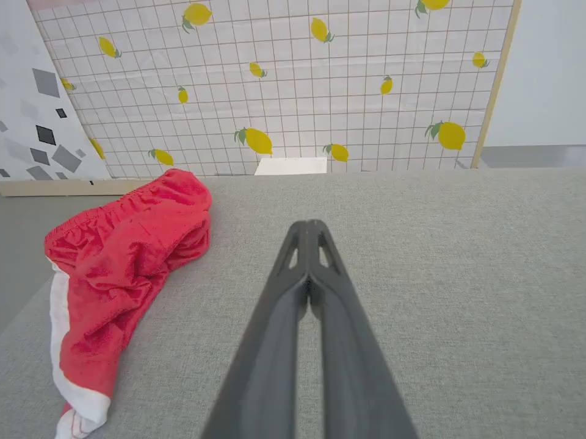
Measure the straight-line distance from the spot at (231, 62) to the spot at (417, 350). Answer in a sentence. The real-world distance between the spot at (231, 62) and the spot at (417, 350) is approximately 83.3 centimeters.
In three-dimensional space, how far apart are the spot at (200, 418) and the spot at (265, 120)? Answer in a sentence. Going straight from the spot at (200, 418) to the spot at (265, 120) covers 82.5 centimeters.
How long would a straight line from the spot at (466, 172) to the spot at (513, 387) be? Answer in a sentence. Between the spot at (466, 172) and the spot at (513, 387), the distance is 30.7 centimeters.
Depth of the spot at (200, 418) from the viewer? Answer in a sentence. The spot at (200, 418) appears at a camera distance of 20.0 centimeters.
Depth of the spot at (231, 62) minus depth of the spot at (466, 172)? Answer in a sentence. The front-to-back separation from the spot at (466, 172) back to the spot at (231, 62) is 38.5 centimeters.
